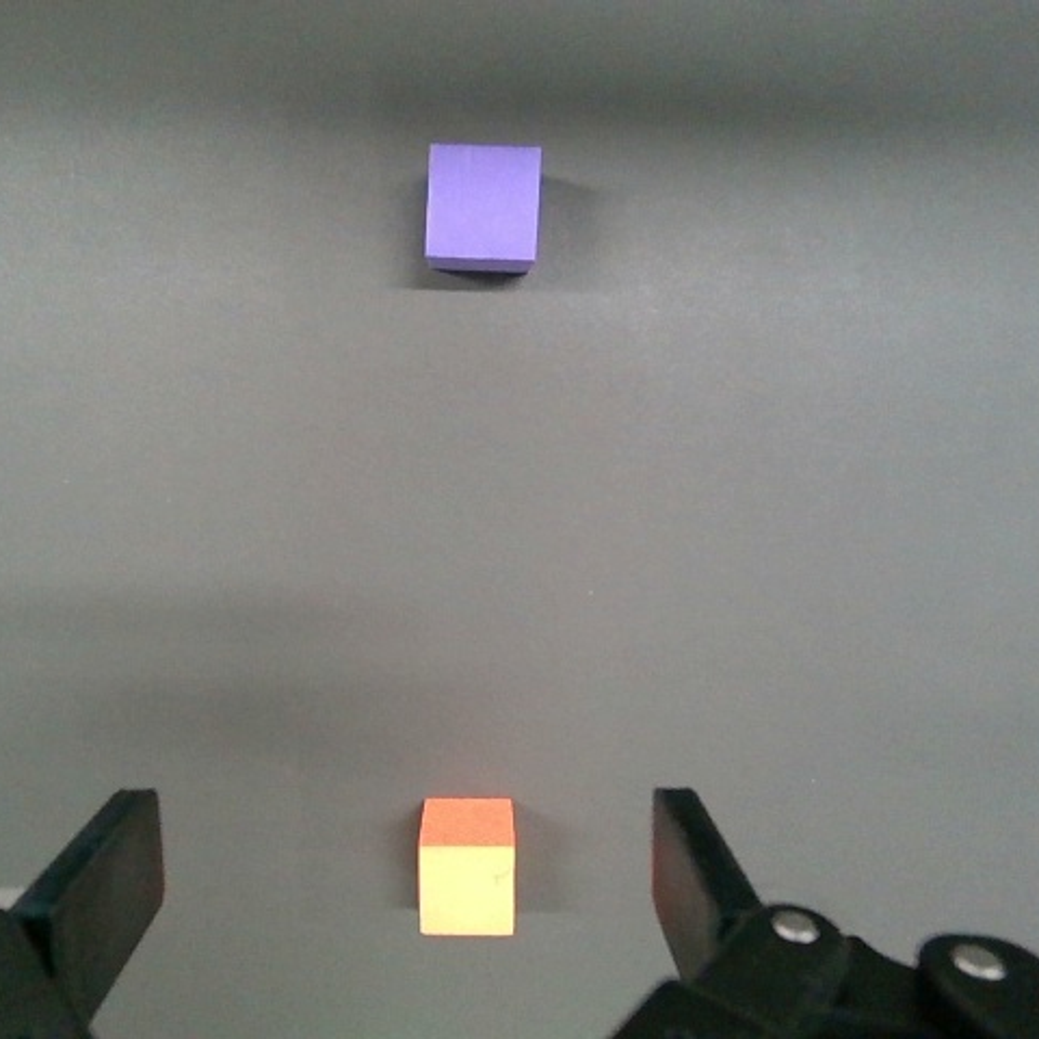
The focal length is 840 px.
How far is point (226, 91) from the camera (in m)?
0.51
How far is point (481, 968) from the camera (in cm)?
59.9
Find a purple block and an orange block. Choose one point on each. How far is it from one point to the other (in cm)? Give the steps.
Purple block: pixel (485, 208), depth ≈ 45.6 cm
Orange block: pixel (468, 866), depth ≈ 52.2 cm
Offset in the image plane ≈ 38.6 cm
Depth offset = 52.2 − 45.6 = 6.6 cm
Distance = √(offset in the image plane² + depth offset²) = √(38.6² + 6.6²) = 39.2 cm
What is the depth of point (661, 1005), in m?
0.09
